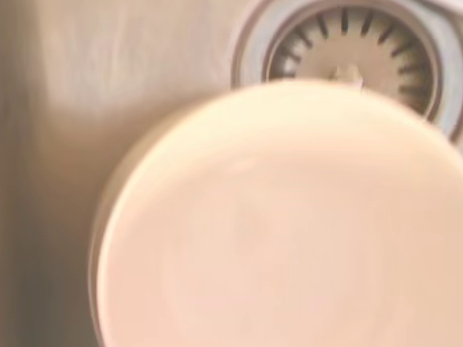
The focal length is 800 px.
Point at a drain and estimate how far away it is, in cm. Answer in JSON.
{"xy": [361, 46], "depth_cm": 39.1}
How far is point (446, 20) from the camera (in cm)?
39.1
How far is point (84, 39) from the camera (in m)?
0.384
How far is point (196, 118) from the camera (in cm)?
28.8
